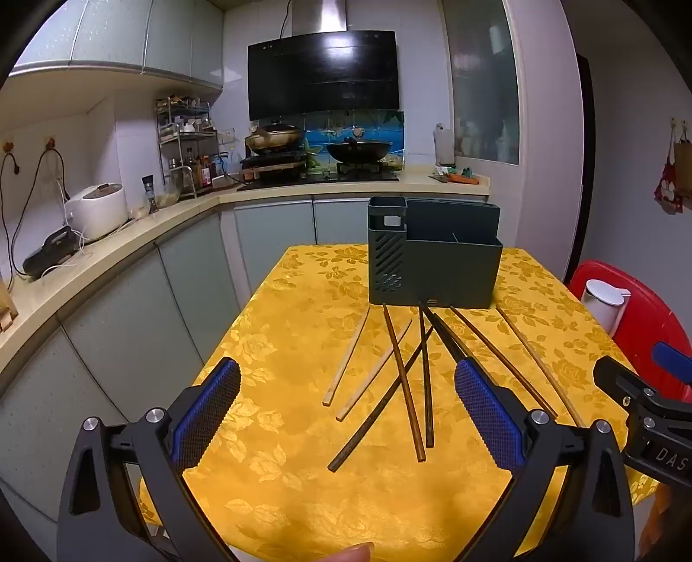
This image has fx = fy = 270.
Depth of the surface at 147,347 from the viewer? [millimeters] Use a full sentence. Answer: From the viewpoint of this photo, the surface at 147,347 is 629 millimeters away.
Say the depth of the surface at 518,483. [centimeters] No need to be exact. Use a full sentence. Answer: Relative to the camera, the surface at 518,483 sits at a depth of 4 centimeters.
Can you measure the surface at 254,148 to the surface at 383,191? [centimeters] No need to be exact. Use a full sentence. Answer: A straight line from the surface at 254,148 to the surface at 383,191 would be 68 centimeters long.
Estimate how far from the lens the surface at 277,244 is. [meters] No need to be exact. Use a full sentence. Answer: The distance between the lens and the surface at 277,244 is 1.16 meters.
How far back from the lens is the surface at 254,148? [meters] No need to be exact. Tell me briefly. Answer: The surface at 254,148 sits 1.14 meters from the camera.
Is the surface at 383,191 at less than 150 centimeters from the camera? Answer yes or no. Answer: yes
